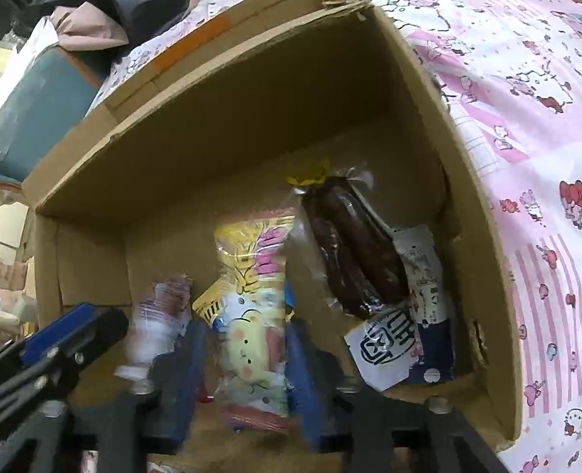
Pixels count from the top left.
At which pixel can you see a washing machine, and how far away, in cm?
I can't spot any washing machine.
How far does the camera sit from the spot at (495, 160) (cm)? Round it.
18 centimeters
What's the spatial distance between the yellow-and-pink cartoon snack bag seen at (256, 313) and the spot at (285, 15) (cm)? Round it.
28 centimeters
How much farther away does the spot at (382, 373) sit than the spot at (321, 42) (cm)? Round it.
5 centimeters
